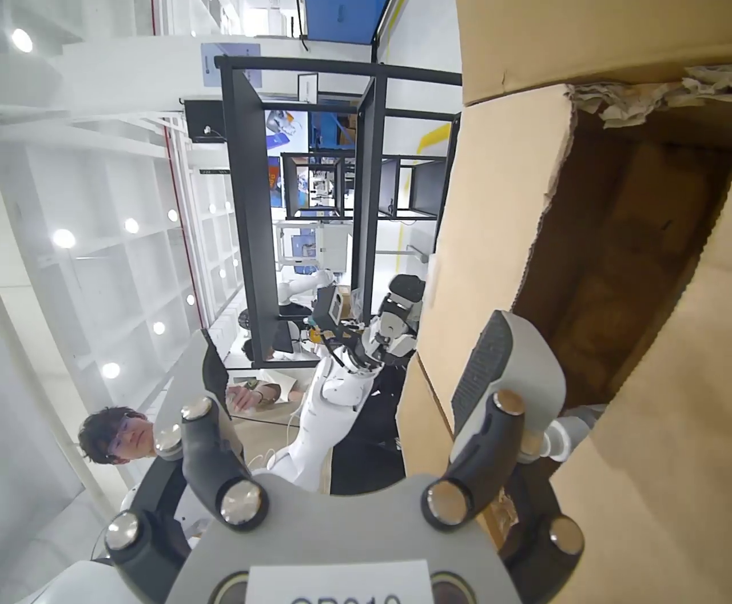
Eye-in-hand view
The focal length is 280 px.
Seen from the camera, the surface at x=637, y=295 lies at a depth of 21.9cm.
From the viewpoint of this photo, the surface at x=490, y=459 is 6.4cm away.
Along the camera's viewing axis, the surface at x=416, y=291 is 43.0cm out.
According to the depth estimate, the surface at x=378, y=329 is 41.4cm from the camera.
